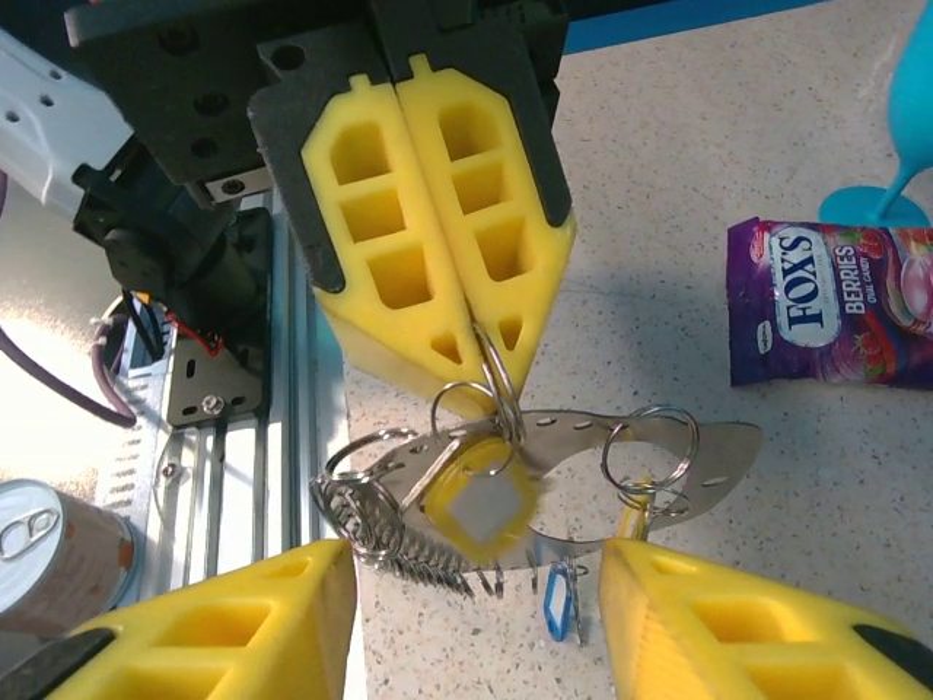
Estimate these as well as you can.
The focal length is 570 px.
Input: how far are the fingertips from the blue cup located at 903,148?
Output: 410mm
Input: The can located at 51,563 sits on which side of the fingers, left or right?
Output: left
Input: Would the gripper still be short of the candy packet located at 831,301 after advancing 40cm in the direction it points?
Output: nope
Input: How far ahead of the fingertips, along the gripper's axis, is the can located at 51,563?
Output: 141mm
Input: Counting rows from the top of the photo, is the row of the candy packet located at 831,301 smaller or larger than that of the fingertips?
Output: smaller
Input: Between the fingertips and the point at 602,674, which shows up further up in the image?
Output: the fingertips
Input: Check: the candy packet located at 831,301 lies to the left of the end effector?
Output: nope
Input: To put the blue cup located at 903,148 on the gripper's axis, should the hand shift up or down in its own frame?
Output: up
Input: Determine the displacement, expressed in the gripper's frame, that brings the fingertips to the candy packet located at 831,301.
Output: right by 226mm; down by 55mm; forward by 268mm
